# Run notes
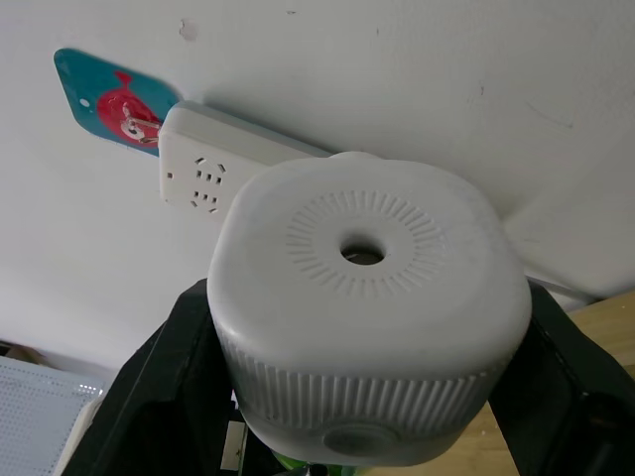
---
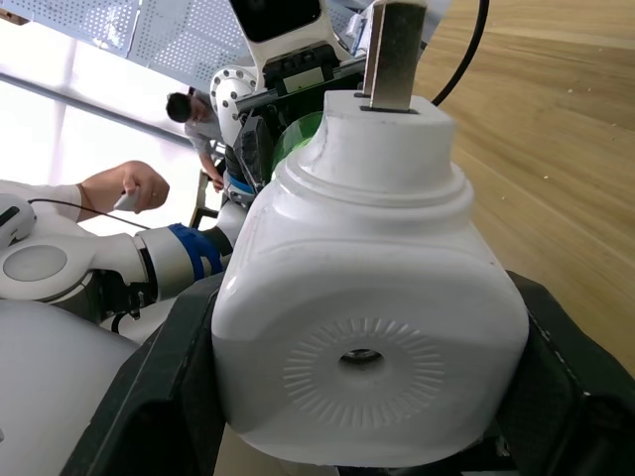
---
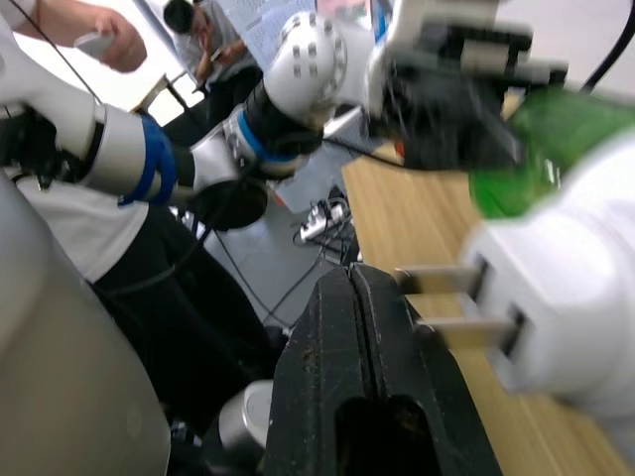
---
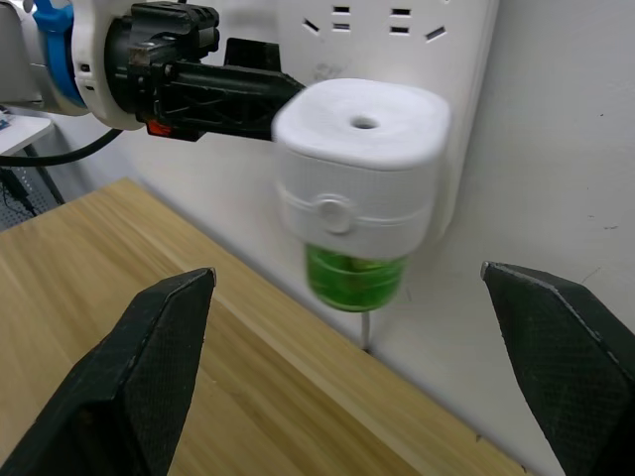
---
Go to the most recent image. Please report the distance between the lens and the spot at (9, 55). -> Around 17.3 cm
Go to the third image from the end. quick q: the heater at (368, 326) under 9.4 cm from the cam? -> Yes
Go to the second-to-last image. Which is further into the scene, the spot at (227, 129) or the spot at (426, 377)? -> The spot at (227, 129)
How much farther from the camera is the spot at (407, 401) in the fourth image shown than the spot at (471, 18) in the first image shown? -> 16.3 cm
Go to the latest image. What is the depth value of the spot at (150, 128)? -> Around 18.1 cm
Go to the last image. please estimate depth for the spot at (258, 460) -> Around 29.5 cm
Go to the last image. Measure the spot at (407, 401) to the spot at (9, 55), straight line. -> Around 34.3 cm
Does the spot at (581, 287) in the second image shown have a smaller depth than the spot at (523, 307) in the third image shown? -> No
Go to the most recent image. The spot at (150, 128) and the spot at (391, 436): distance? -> Around 27.9 cm
